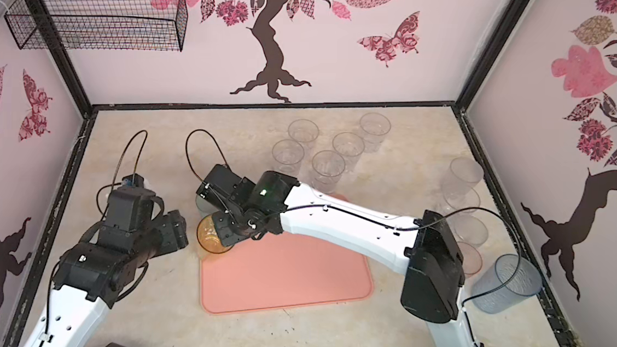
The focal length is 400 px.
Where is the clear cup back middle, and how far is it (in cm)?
(349, 145), 109.1 cm
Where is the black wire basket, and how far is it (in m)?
(58, 6), 0.958 m
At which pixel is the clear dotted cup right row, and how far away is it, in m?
(467, 169), 1.007 m
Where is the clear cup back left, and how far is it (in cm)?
(302, 132), 112.9 cm
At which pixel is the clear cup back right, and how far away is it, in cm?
(373, 126), 112.7 cm
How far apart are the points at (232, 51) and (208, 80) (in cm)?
12.9
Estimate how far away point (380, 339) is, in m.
0.819
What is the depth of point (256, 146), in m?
1.133
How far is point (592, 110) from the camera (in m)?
0.805
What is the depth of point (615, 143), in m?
0.755
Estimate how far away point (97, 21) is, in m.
1.231
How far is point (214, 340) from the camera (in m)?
0.815
